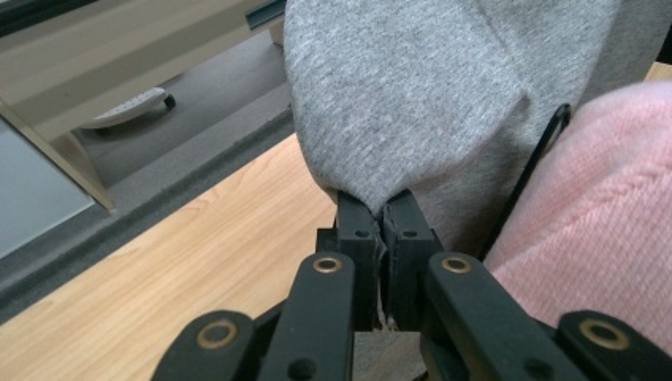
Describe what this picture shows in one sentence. A black gripper pinches a piece of grey fabric above a light wood-grain surface, with pink fabric to the right and a grey floor visible at the upper left.
Which is nearest the camera out of point (x=311, y=283) and the grey fabric at pixel (x=412, y=102)? Reply in plain English. It looks like point (x=311, y=283) is nearer.
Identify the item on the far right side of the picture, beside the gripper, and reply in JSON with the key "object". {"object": "pink fabric"}
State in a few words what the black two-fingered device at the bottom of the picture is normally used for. gripping and holding objects
